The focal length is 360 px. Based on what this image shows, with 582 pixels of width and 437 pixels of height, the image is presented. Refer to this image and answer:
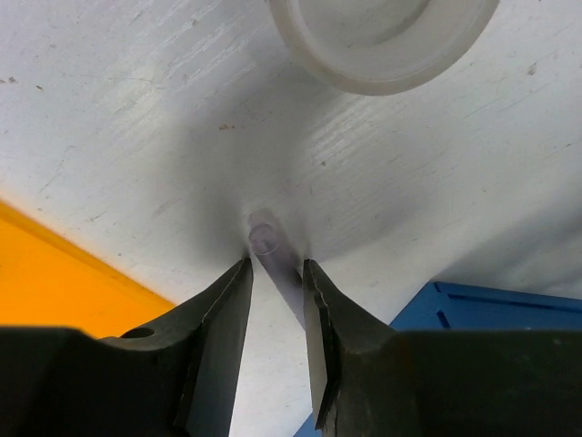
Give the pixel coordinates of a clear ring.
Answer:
(382,36)

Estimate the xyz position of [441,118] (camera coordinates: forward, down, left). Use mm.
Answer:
(114, -34, -48)

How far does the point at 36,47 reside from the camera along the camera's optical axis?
0.282 feet

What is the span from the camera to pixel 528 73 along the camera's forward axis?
4.21 inches

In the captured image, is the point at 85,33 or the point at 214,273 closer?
the point at 85,33

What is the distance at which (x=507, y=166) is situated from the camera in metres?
0.131

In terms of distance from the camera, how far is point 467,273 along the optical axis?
0.570 feet

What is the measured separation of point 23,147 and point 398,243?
137 mm

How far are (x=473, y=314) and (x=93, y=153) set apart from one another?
0.561 feet

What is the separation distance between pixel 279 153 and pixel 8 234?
96mm

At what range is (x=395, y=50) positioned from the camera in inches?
3.60

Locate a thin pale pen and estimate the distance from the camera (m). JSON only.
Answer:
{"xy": [273, 250], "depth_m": 0.145}

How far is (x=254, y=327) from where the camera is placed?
0.181 m

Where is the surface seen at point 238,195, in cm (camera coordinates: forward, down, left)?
(12.4, -1.0, 1.8)

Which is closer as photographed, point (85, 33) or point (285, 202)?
point (85, 33)

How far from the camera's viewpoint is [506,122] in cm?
11.8

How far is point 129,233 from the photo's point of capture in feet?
0.424

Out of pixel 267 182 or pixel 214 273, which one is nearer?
pixel 267 182

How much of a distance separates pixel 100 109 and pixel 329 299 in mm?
82
